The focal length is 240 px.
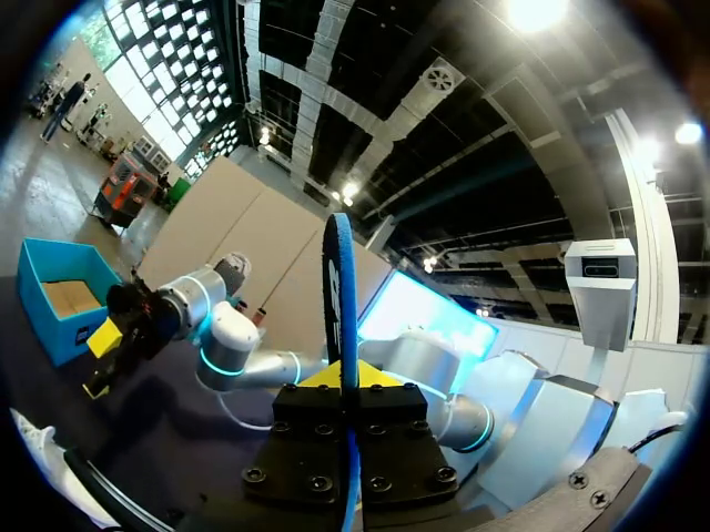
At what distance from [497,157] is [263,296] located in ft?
16.696

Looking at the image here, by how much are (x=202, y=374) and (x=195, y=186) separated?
254.1 centimetres

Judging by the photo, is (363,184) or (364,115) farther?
(363,184)

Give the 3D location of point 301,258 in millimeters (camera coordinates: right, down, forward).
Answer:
(-480, -119, 2133)

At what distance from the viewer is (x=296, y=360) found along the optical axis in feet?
1.574

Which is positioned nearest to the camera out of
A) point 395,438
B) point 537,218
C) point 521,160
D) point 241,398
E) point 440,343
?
point 395,438

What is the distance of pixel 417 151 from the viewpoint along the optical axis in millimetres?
5135

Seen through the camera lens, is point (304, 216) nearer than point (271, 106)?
Yes

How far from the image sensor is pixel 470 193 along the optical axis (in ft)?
16.748

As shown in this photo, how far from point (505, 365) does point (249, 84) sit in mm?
8613

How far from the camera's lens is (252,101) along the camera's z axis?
578.0 cm

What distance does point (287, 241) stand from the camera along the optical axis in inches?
84.40

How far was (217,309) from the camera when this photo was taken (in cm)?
38.1

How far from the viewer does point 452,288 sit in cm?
843.2

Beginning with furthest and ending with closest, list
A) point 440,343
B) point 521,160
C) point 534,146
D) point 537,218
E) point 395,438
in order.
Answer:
point 537,218 → point 521,160 → point 534,146 → point 440,343 → point 395,438

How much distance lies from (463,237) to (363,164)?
365.3cm

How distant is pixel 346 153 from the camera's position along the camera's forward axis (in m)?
6.460

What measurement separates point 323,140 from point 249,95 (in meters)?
3.330

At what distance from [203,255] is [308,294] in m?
1.165

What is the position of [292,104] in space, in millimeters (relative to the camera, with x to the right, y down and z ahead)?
(-1836, -5048, 5607)

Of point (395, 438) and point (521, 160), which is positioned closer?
point (395, 438)

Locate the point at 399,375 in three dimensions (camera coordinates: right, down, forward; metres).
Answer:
(0.069, 0.154, 0.320)

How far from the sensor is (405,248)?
850.9 centimetres
